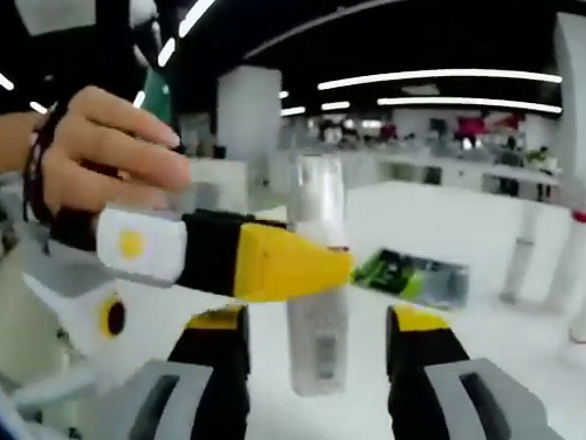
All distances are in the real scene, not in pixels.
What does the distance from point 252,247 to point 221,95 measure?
476.0 cm

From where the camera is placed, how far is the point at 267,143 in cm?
437.7

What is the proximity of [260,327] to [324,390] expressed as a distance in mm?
152

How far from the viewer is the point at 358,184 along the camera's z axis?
2.728m

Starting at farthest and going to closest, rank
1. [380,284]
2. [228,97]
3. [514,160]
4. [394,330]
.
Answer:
[228,97]
[514,160]
[380,284]
[394,330]

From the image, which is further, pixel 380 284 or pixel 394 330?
pixel 380 284

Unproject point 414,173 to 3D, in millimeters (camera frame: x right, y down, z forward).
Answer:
(1516, -566, 2807)

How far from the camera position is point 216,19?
260.9cm

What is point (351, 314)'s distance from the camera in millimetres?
254

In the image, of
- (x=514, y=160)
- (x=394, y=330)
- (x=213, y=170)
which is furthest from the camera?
(x=514, y=160)

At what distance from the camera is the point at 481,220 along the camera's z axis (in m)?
0.491

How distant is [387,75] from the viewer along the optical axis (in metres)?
3.767

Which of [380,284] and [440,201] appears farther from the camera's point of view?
[440,201]

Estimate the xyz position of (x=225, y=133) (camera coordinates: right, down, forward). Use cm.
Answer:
(-124.3, -151.0, 415.4)

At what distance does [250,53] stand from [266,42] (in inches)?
21.98

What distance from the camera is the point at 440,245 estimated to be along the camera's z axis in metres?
0.394

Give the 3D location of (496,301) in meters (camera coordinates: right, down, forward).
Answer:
(0.246, 0.109, 0.219)

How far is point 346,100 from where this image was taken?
4364 millimetres

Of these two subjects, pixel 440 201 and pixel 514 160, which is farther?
pixel 514 160

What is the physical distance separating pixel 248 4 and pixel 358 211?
332.2 centimetres

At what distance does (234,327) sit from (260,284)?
2.0cm

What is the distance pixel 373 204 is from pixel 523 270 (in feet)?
1.662

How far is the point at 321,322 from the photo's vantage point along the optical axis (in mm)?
99
